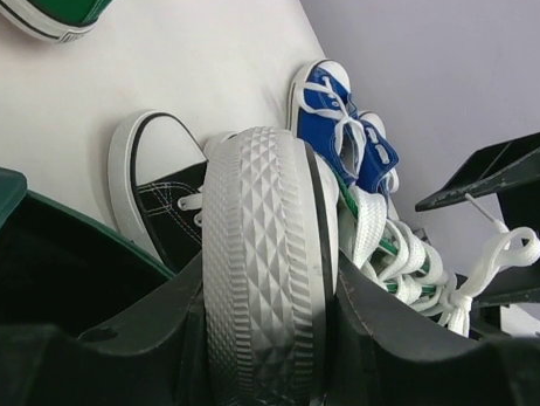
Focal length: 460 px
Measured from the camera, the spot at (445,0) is 65.0 centimeters away.
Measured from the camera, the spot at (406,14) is 68.5 centimeters away.
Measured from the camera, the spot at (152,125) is 34.0 centimeters away.
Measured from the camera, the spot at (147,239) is 32.7 centimeters away.
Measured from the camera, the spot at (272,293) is 9.7 centimeters away.
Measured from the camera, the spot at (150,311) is 8.8 centimeters away.
